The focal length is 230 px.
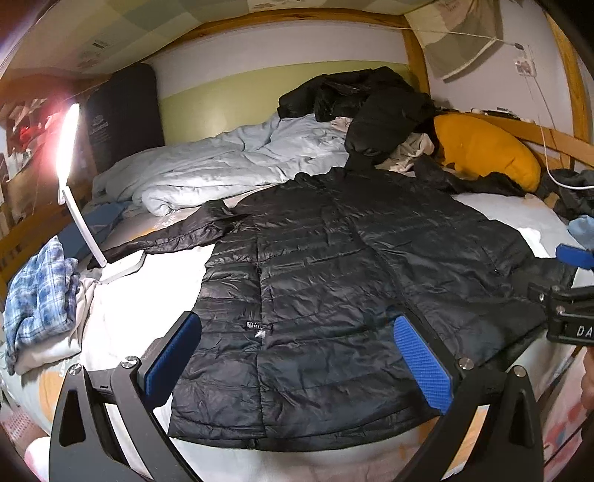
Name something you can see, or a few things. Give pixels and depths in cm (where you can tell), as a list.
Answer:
- lit white desk lamp [83,225]
- pale blue duvet [222,167]: 86.7 cm
- black puffer jacket [334,267]: 30.9 cm
- blue plaid garment [40,289]

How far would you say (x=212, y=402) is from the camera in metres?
0.168

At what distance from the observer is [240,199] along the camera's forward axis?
730 mm

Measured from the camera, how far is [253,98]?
95.9 centimetres

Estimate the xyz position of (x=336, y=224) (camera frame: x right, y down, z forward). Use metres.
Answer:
(0.077, -0.043, 0.425)

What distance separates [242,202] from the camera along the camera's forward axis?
0.642 metres

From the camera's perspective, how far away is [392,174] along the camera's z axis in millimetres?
642

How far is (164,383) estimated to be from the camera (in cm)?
6.8

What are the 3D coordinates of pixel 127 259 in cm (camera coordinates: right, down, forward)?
(-40.0, 2.8, 44.0)

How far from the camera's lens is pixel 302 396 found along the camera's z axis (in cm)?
16.9

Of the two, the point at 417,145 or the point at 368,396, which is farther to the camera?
the point at 417,145

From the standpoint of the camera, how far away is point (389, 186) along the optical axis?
57.6 cm

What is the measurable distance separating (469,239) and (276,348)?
0.330 meters

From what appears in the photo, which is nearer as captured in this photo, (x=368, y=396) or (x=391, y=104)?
(x=368, y=396)

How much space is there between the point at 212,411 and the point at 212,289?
0.613ft

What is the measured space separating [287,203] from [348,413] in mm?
485

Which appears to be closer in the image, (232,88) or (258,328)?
(258,328)

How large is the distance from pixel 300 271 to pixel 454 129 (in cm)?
90.1
